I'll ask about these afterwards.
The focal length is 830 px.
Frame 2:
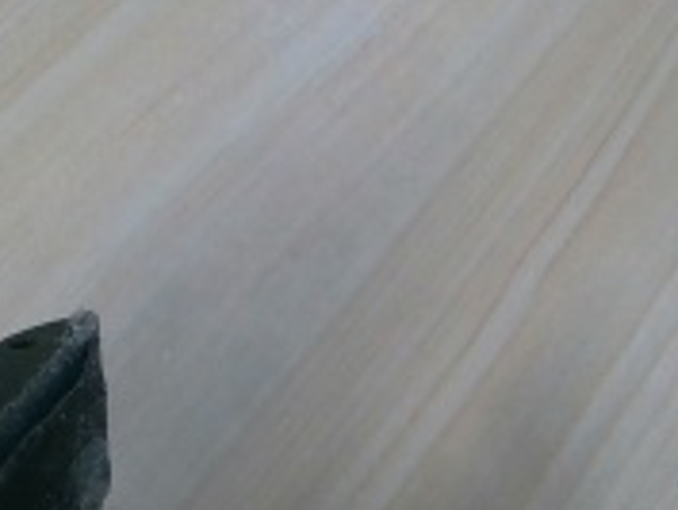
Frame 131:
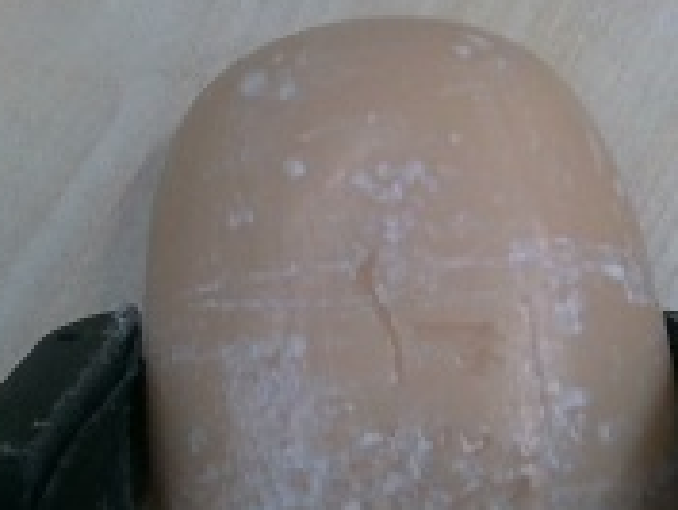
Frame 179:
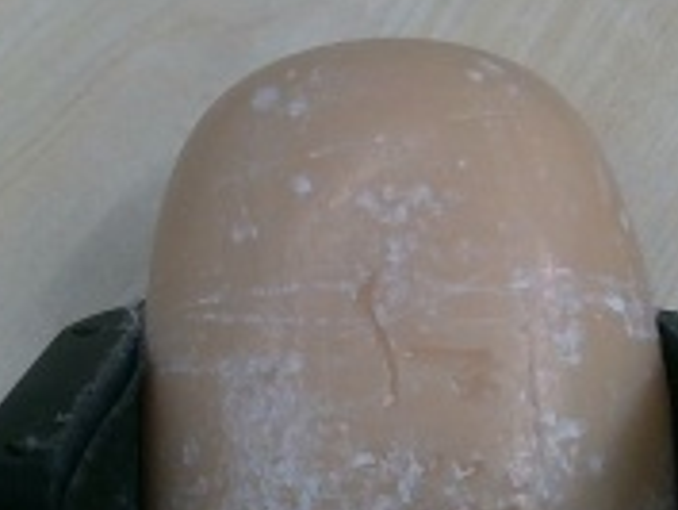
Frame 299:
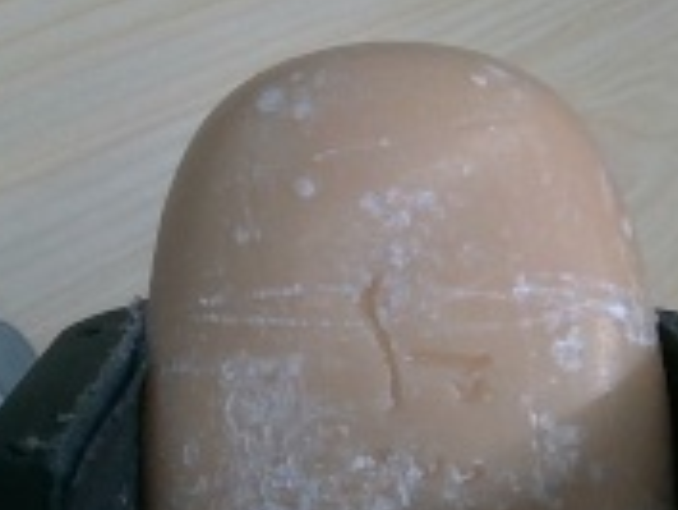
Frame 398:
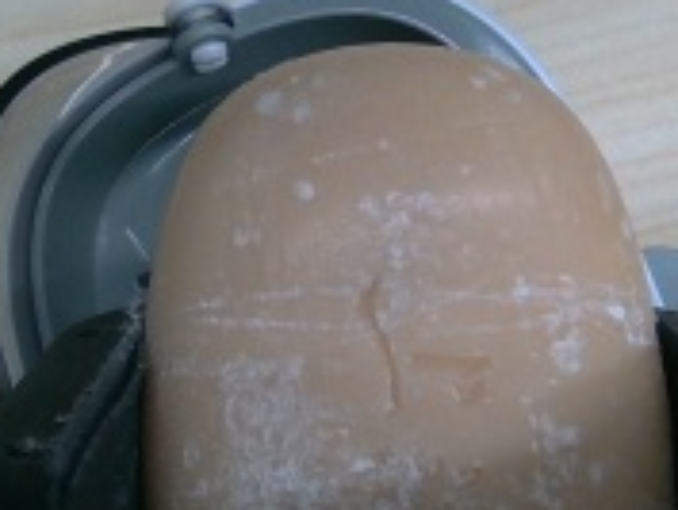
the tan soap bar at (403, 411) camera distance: 7.5 centimetres.
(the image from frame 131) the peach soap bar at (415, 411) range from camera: 7.2 centimetres.
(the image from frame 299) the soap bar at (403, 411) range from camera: 7.4 centimetres.
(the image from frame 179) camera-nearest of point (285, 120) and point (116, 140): Point (285, 120).
